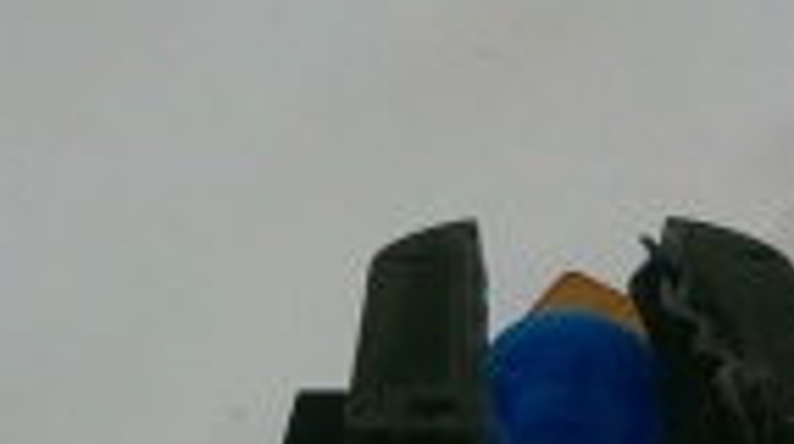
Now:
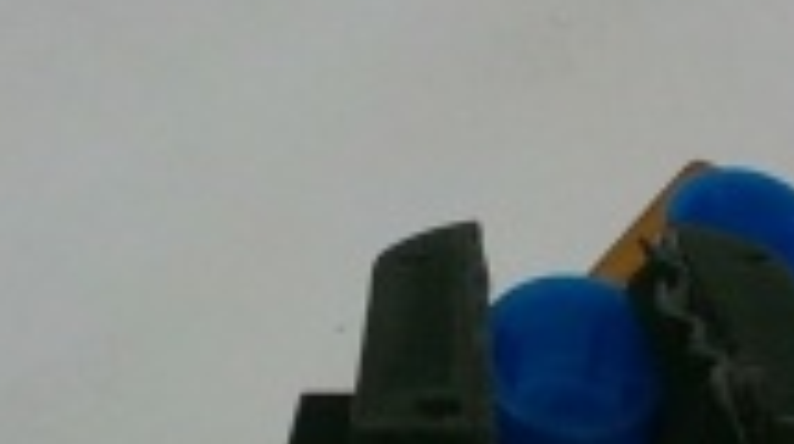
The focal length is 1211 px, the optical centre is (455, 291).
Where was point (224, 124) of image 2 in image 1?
[124, 184]
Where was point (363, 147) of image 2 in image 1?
[272, 204]
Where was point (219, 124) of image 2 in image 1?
[118, 184]
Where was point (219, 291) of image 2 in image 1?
[110, 375]
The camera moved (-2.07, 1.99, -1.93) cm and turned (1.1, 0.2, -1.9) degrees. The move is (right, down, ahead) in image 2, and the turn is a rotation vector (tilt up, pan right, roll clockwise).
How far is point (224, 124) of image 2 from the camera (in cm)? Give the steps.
In image 1: (124, 184)
Lens distortion: small
Corrected for the turn = (124, 184) rotated by (-1.1, -0.2, 1.9) degrees = (123, 196)
Shift in x = 123 - 224 = -101 px
Pixels from centre = 123 - 455 = -332 px
Depth = (focal length * move right - pixels from centre * move ahead) / shift = (1211 * (-2.07) - (-332) * (-1.93)) / (-101) = (-2506.77 - 640.76) / (-101) = -3147.53 / (-101) = 31.2 cm
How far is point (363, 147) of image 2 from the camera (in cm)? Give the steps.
In image 1: (272, 204)
Lens distortion: small
Corrected for the turn = (272, 204) rotated by (-1.1, -0.2, 1.9) degrees = (271, 221)
Shift in x = 271 - 363 = -92 px
Pixels from centre = 271 - 455 = -184 px
Depth = (focal length * move right - pixels from centre * move ahead) / shift = (1211 * (-2.07) - (-184) * (-1.93)) / (-92) = (-2506.77 - 355.12) / (-92) = -2861.89 / (-92) = 31.1 cm
